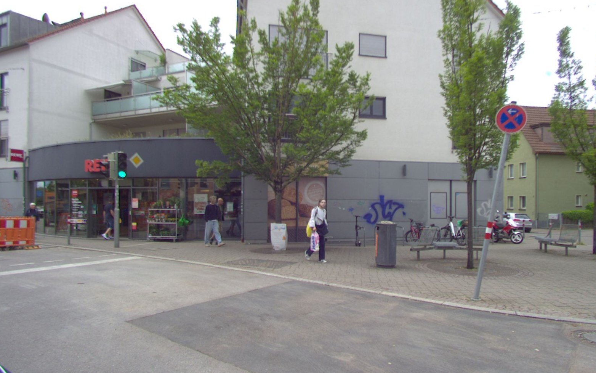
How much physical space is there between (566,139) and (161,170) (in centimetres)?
1569

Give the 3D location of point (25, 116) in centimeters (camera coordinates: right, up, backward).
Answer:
(-1563, 391, -2270)

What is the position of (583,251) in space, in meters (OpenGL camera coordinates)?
(9.34, -2.07, -11.96)

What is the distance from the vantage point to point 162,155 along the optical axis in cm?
1731

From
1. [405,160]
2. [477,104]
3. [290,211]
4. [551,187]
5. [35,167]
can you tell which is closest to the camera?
[477,104]

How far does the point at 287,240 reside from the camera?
12278 mm

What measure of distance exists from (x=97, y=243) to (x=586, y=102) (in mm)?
19035

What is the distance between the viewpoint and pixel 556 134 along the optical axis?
12.1m

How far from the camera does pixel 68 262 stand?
10.4m

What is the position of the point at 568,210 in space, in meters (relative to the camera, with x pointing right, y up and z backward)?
(22.93, -1.99, -31.18)

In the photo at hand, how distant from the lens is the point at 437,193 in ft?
58.7

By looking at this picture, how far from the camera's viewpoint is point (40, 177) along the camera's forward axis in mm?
20661

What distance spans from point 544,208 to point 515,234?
63.2 ft

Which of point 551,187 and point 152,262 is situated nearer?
point 152,262

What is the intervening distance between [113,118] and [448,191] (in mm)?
20689

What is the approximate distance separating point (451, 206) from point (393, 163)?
11.9 ft

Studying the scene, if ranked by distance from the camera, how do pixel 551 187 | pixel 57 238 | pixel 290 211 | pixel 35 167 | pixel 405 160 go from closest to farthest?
pixel 290 211, pixel 405 160, pixel 57 238, pixel 35 167, pixel 551 187

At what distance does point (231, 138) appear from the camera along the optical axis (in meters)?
13.1

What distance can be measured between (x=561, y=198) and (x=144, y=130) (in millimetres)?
33418

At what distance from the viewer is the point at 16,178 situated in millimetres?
22776

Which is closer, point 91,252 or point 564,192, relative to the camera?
point 91,252

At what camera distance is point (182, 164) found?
17.2 metres
